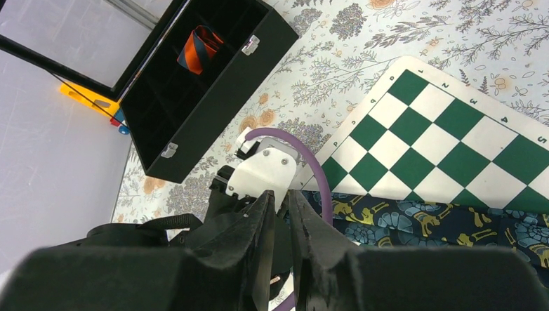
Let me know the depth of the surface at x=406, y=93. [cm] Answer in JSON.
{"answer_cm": 37.7}
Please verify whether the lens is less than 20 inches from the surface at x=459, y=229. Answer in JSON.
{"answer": true}
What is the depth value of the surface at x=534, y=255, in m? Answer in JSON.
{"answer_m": 0.253}
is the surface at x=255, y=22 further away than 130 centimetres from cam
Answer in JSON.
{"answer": false}
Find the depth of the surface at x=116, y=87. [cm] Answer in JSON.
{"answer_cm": 66.8}
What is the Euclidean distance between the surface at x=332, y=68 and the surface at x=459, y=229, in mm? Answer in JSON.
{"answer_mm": 280}
